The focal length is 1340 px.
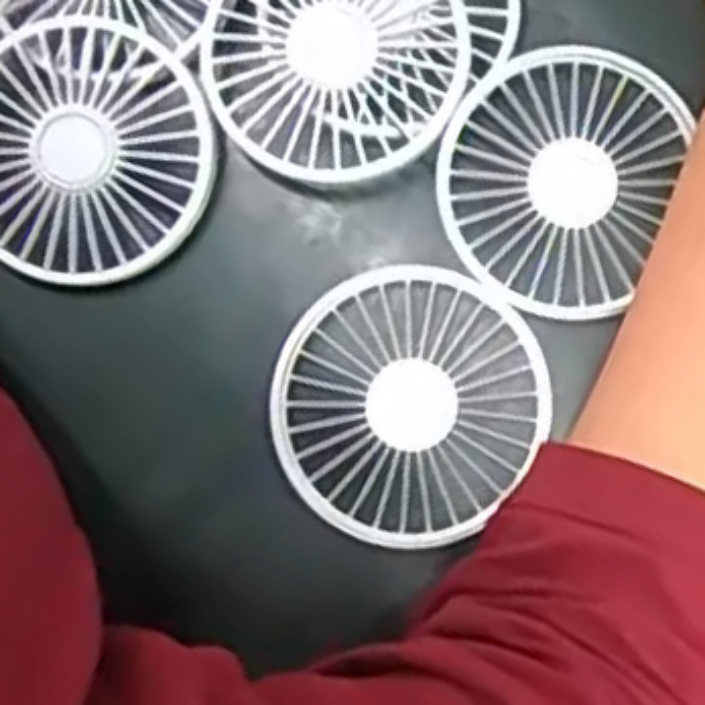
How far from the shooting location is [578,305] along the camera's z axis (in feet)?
1.45

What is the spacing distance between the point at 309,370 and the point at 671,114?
0.15 m

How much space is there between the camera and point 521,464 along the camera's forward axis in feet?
1.44

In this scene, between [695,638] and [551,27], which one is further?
[551,27]

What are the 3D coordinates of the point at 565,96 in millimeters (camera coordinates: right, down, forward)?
(73, -87, 448)

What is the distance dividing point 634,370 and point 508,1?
0.14m

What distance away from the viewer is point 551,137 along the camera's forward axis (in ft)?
1.46

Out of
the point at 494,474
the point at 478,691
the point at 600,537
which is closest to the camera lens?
the point at 478,691

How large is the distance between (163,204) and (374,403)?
0.322 feet

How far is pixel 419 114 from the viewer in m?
0.44

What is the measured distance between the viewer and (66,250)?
18.08 inches

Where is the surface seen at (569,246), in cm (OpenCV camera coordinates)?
(7.3, -3.5, 44.4)

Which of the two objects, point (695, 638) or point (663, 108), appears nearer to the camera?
point (695, 638)

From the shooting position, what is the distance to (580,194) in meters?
0.44

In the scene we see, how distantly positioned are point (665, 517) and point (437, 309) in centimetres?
11.3

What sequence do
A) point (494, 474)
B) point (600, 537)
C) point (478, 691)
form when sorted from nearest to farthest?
1. point (478, 691)
2. point (600, 537)
3. point (494, 474)

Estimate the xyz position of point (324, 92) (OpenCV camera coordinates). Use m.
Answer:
(-0.010, -0.087, 0.447)

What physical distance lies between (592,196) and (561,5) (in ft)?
0.23

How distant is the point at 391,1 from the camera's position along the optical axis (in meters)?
0.45

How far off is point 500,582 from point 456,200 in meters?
0.13

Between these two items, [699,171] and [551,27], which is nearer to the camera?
[699,171]

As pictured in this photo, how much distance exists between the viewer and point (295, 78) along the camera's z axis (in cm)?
45.0

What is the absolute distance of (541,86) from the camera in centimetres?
44.6
